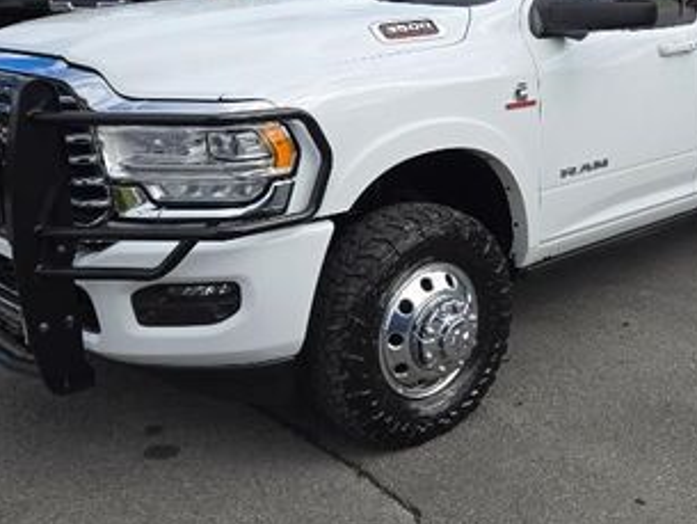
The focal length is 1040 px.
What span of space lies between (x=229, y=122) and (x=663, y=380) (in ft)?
6.82

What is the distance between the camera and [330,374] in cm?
318

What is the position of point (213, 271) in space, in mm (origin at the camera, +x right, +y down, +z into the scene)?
(-364, 21, 2891)

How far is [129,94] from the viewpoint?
287 cm

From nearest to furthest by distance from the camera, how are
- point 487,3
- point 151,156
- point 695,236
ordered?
point 151,156, point 487,3, point 695,236

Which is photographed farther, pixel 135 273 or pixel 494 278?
pixel 494 278

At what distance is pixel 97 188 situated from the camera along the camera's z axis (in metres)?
2.92

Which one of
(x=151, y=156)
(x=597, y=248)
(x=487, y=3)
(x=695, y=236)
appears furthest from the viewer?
(x=695, y=236)

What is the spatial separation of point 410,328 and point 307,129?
794 millimetres

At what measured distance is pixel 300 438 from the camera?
3.60 m

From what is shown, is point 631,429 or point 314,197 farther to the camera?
point 631,429

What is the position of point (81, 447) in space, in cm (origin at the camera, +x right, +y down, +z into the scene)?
(-88, 61, 362)

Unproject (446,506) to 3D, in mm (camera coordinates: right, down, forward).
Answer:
(295, 720, 3141)

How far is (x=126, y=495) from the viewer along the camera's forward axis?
3.30 metres

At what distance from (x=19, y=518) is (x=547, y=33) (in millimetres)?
2279

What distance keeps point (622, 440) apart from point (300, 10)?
183 cm

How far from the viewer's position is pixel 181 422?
3.77 meters

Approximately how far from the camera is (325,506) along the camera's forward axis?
10.4 ft

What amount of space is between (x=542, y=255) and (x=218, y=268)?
1440 mm

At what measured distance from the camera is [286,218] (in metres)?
2.90

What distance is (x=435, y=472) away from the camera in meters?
3.34

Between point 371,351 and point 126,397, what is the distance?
3.96 ft

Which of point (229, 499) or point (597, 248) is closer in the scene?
point (229, 499)
